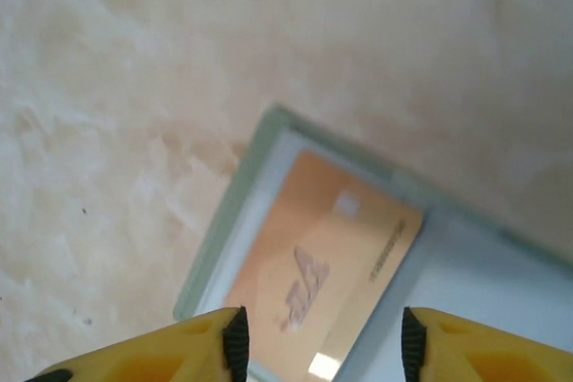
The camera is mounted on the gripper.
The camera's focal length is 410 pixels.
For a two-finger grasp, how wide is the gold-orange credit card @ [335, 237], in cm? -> Best guess: 5.4 cm.
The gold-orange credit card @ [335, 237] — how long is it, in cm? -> 8.7 cm end to end.
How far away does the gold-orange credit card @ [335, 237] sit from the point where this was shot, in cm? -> About 15.5 cm from the camera.
